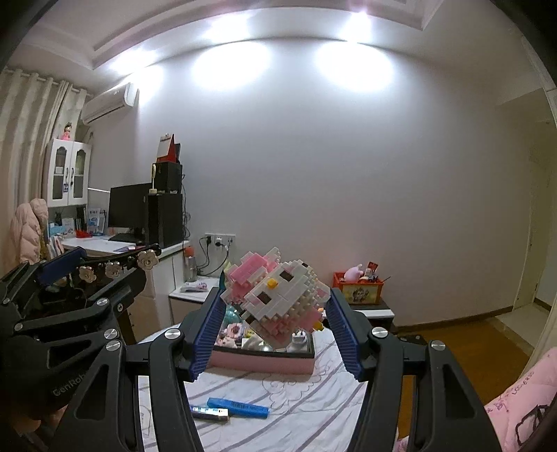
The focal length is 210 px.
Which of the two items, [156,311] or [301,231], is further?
[301,231]

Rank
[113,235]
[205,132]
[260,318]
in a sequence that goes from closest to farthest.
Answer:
[260,318], [205,132], [113,235]

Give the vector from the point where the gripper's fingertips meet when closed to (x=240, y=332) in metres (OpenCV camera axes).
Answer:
(-0.078, 0.179, 0.330)

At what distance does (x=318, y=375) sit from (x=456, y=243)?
179.7 cm

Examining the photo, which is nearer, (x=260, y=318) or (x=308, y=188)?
(x=260, y=318)

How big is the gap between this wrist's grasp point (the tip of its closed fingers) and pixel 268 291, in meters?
0.036

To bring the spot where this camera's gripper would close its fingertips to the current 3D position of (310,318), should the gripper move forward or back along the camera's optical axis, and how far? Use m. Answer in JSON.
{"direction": "back", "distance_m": 0.035}

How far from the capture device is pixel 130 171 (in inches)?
61.81

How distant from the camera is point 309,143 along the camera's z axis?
138.0cm

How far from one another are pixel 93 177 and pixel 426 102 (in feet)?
10.906

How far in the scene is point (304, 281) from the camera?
98 mm

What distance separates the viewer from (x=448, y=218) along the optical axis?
1336mm

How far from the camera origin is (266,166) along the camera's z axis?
1.435 meters

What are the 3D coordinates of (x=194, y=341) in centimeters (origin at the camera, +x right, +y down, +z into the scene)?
(-3.1, 4.0, 7.3)

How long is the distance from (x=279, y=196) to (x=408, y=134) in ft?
3.752

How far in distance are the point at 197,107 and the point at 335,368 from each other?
1836 millimetres

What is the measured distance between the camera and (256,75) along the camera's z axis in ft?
4.344

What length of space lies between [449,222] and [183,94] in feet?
8.112

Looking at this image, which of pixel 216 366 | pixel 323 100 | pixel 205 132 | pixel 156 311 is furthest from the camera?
pixel 205 132

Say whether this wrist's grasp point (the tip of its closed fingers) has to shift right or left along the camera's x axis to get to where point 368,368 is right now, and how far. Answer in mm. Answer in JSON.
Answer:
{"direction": "right", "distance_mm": 33}

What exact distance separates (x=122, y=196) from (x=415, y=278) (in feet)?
8.132

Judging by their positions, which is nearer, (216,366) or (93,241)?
(216,366)

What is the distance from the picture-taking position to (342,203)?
1422 millimetres

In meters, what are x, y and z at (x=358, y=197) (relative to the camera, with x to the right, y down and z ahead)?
(0.592, -0.287, 1.404)

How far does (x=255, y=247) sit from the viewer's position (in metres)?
1.531

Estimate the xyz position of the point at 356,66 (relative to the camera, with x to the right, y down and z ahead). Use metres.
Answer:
(0.667, -1.386, 1.220)

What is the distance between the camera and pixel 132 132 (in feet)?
4.961
